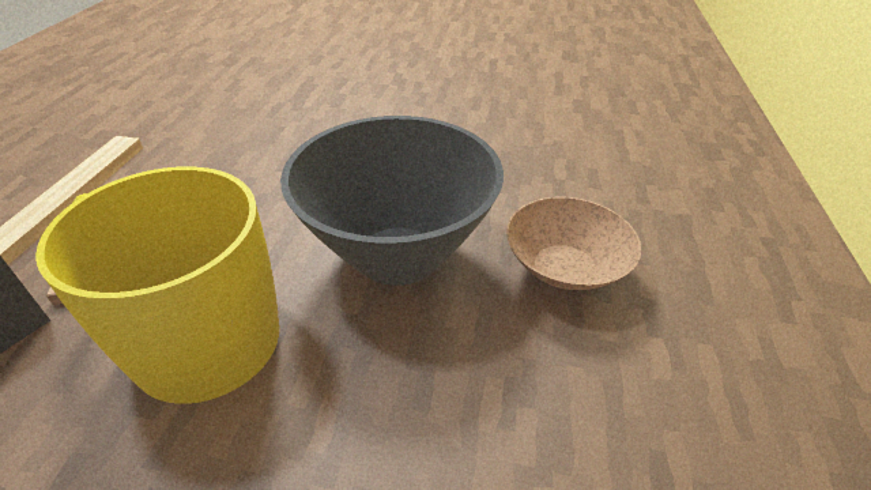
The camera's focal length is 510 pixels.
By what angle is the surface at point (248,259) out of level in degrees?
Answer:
89°.
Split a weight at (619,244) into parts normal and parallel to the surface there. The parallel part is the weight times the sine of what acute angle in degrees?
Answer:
53°.
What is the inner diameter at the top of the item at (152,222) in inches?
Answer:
3.3 inches.
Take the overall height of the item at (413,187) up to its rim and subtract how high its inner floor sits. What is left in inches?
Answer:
2.6 inches.
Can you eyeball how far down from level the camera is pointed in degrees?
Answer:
42°.
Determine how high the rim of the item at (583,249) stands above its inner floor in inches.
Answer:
1.0 inches.
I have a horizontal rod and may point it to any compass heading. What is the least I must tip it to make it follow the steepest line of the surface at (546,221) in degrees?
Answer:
50°.
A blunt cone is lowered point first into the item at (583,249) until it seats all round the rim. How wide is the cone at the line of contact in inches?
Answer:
3.1 inches.
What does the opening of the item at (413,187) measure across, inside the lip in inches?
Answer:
4.7 inches.
